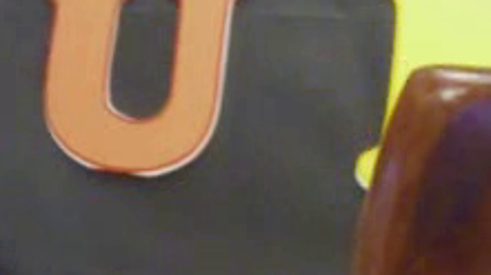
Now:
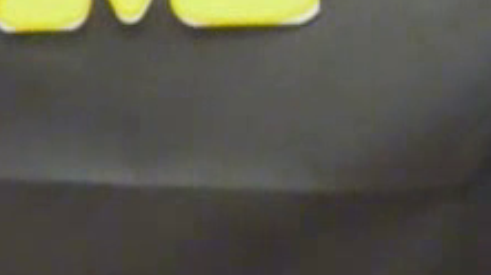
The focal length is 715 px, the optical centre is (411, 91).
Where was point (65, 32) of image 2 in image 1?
hidden
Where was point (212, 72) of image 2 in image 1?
out of view
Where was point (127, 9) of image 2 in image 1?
out of view
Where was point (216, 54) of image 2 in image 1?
out of view
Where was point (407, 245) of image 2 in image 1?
out of view
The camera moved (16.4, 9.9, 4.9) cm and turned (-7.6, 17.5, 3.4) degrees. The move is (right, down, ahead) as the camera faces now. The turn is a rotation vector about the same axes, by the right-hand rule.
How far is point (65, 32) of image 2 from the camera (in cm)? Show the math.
In image 1: hidden, so can't triangulate
Estimated depth ≈ 68.3 cm
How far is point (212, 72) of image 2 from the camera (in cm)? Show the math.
In image 1: out of view, so can't triangulate
Estimated depth ≈ 68.5 cm
